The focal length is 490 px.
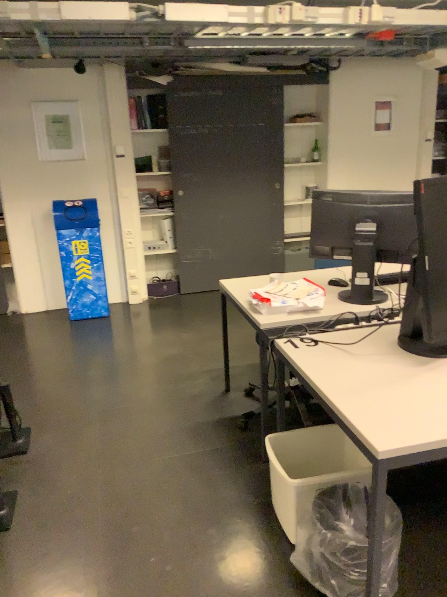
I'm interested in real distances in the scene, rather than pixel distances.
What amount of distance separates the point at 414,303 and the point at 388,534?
2.55ft

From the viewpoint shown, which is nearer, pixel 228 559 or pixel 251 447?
pixel 228 559

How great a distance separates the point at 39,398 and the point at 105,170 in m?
2.37

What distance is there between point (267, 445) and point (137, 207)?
328 cm

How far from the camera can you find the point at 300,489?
69.9 inches

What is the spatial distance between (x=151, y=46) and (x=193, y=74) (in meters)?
1.44

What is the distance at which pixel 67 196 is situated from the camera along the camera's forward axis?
4.66 metres

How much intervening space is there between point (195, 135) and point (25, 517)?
371cm

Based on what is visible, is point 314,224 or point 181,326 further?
point 181,326

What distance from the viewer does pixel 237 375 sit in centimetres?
339

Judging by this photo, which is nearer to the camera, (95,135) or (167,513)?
(167,513)

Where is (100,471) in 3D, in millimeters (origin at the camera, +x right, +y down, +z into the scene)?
(-598, 874, 2410)

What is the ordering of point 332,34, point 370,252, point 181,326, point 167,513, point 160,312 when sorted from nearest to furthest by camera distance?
point 167,513 < point 370,252 < point 332,34 < point 181,326 < point 160,312

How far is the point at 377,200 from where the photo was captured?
238 centimetres

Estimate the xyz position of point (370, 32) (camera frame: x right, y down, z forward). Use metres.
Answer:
(0.92, -1.62, 3.08)

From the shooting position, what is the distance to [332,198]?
2463 millimetres

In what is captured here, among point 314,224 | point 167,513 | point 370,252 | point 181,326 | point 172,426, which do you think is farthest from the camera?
point 181,326

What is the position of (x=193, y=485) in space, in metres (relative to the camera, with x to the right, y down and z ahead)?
(-0.14, 0.89, 2.28)

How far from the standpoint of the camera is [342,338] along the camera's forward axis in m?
2.02

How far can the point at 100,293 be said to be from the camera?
4.48m

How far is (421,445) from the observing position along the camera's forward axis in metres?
1.29

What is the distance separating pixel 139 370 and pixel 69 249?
1.56m

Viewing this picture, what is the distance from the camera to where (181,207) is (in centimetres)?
493
